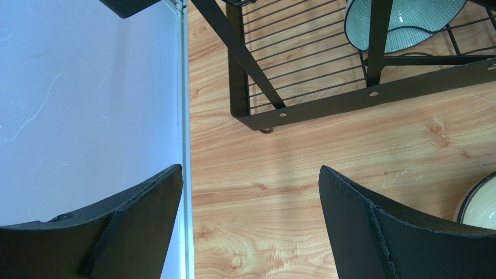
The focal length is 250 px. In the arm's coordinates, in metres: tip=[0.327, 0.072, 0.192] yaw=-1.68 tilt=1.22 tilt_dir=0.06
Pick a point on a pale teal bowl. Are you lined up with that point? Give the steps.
Pale teal bowl: at (426, 14)
Going straight down, the gripper lands at: (313, 199)
Offset right in the picture ≈ 0.144 m
Offset up in the picture ≈ 0.187 m
Picture right, in the arm's axes = (cos(yaw), sin(yaw)) = (cos(-1.68), sin(-1.68)) = (-0.109, -0.994)
Picture up, in the arm's axes = (-sin(yaw), cos(yaw)) = (0.994, -0.109)
Move = offset right × picture right + offset up × picture up = 0.144 × (-0.109, -0.994) + 0.187 × (0.994, -0.109) = (0.170, -0.164) m
New position = tip + move = (0.327, 0.072) + (0.170, -0.164) = (0.497, -0.092) m
Length of the move = √(0.170² + (-0.164)²) = 0.236 m
Lined up (within 0.02 m)? 0.236 ≥ 0.02, so no
